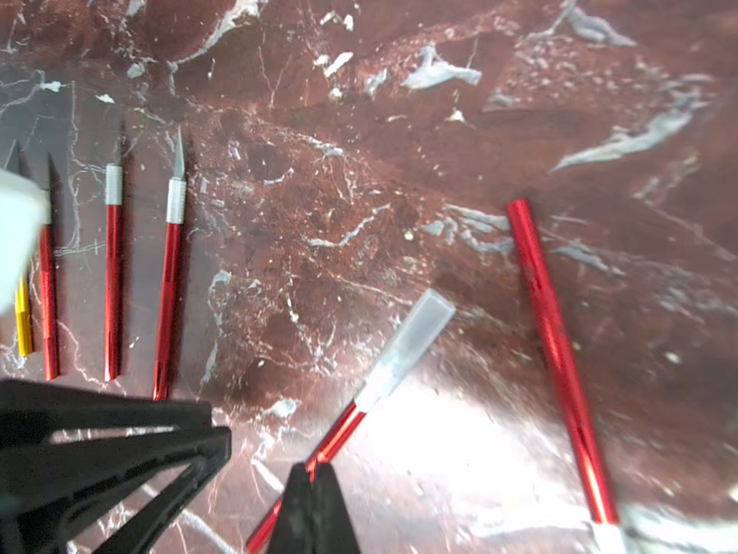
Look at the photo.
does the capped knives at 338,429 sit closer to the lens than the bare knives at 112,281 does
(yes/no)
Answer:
yes
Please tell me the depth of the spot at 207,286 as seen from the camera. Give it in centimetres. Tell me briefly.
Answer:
Along the camera's viewing axis, the spot at 207,286 is 18.1 cm out.
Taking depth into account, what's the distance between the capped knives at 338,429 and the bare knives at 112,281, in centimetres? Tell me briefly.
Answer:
The distance from the capped knives at 338,429 to the bare knives at 112,281 is 14.5 cm.
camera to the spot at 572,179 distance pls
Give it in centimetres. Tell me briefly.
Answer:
From the lens, the spot at 572,179 is about 13.2 cm away.
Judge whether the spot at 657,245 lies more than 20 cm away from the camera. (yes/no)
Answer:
no
